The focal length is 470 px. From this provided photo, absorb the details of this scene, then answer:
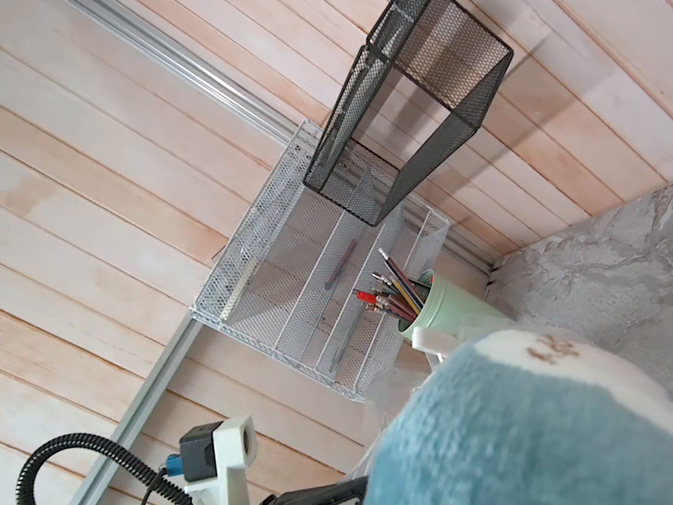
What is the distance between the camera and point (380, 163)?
0.784 metres

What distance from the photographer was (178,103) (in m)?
0.874

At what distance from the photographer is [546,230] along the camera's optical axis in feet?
2.483

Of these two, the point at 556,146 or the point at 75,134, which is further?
the point at 75,134

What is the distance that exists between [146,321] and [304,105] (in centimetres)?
41.0

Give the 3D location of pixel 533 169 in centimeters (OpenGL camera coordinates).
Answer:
(29.9, 11.8, -66.0)

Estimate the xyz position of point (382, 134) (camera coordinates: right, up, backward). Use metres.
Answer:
(0.082, 0.182, -0.777)

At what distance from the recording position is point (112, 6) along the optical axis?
86.1cm

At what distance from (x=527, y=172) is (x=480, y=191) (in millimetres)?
105

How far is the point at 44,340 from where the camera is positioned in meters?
0.767

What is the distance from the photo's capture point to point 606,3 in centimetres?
43.3

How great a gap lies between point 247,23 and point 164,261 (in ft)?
1.209

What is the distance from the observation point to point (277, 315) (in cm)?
74.9

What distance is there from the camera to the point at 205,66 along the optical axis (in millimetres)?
866

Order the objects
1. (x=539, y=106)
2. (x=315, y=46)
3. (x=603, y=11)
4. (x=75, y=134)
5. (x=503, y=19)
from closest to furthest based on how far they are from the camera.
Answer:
(x=603, y=11) → (x=503, y=19) → (x=539, y=106) → (x=315, y=46) → (x=75, y=134)

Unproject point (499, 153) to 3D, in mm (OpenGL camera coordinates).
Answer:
(250, 141, -675)

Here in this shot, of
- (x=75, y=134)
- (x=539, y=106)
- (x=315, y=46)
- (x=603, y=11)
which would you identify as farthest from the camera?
(x=75, y=134)

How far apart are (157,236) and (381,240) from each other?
35.8cm

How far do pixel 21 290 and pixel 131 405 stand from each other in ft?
0.725

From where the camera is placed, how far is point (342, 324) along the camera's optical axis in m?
0.765

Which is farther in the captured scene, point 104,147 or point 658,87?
point 104,147

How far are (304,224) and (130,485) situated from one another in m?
0.440
